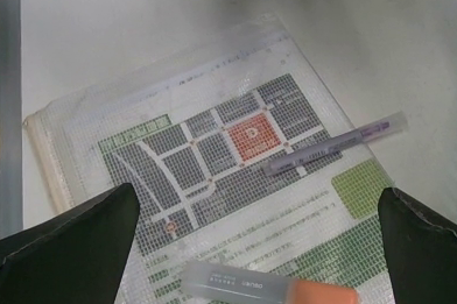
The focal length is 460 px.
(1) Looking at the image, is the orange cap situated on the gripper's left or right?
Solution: Right.
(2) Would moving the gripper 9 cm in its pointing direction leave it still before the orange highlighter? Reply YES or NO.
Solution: NO.
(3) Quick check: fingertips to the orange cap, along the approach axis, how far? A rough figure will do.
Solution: Roughly 3 cm.
